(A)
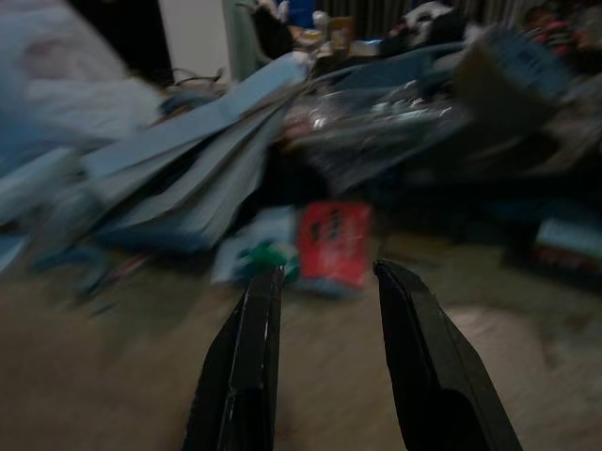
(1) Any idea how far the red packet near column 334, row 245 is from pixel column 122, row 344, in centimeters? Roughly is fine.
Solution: 12 centimetres
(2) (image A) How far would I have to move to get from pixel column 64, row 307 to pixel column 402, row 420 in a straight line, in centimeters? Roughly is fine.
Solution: 19 centimetres
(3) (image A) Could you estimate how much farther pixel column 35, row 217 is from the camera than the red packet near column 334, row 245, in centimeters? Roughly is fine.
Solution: 4 centimetres
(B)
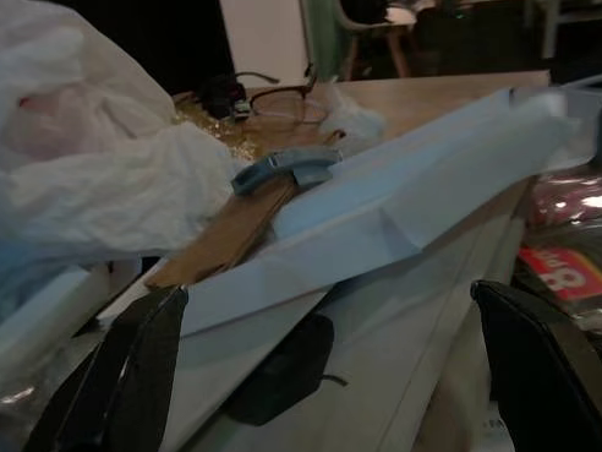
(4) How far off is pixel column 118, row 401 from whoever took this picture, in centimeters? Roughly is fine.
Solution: 7 centimetres
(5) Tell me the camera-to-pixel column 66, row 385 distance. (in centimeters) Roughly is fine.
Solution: 8 centimetres
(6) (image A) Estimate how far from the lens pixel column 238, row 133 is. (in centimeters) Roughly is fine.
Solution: 24 centimetres
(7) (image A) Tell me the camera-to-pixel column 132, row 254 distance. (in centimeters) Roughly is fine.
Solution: 23 centimetres
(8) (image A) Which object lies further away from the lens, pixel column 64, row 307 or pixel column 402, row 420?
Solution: pixel column 64, row 307
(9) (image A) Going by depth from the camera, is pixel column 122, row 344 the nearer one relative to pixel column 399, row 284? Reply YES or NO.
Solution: NO
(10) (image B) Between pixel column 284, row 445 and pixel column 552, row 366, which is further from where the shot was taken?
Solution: pixel column 284, row 445
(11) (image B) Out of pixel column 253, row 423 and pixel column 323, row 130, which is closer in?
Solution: pixel column 253, row 423
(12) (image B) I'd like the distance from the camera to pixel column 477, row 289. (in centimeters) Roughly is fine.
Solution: 10 centimetres
